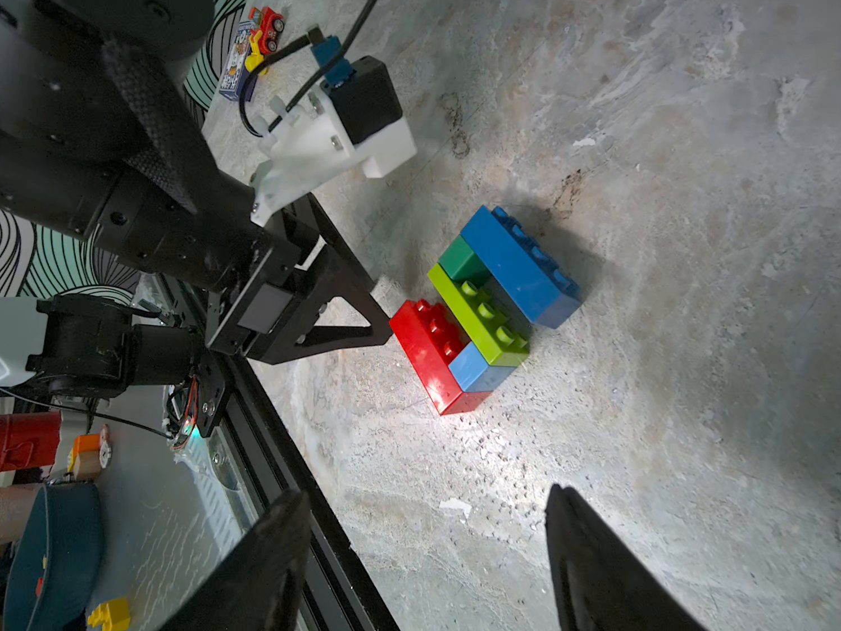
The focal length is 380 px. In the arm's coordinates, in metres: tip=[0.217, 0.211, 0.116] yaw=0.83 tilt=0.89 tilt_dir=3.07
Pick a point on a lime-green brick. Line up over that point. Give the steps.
Lime-green brick: pixel (500, 344)
Going straight down, the gripper lands at: (564, 444)
Error right in the image: about -0.019 m
Error up in the image: about 0.043 m
Image right, in the arm's axes = (cos(yaw), sin(yaw)) = (cos(0.83), sin(0.83)) = (0.675, 0.738)
Image up, in the arm's axes = (-sin(yaw), cos(yaw)) = (-0.738, 0.675)
Move = error right * image right + error up * image up = -0.019 * (0.675, 0.738) + 0.043 * (-0.738, 0.675) = (-0.045, 0.015) m
Goal = tip + move = (0.217, 0.211) + (-0.045, 0.015) = (0.172, 0.226) m
Distance to move = sqrt((-0.045)^2 + 0.015^2) = 0.047 m
Lined up before the move (within 0.02 m)? 0.047 >= 0.02, so no
